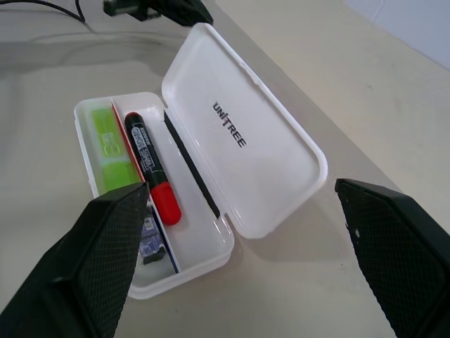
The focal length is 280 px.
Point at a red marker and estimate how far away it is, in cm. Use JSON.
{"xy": [162, 191], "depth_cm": 22.7}
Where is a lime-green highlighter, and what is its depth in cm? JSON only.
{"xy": [119, 172], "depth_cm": 23.9}
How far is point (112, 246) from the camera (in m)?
0.07
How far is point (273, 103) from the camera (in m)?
0.20
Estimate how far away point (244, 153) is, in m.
0.22
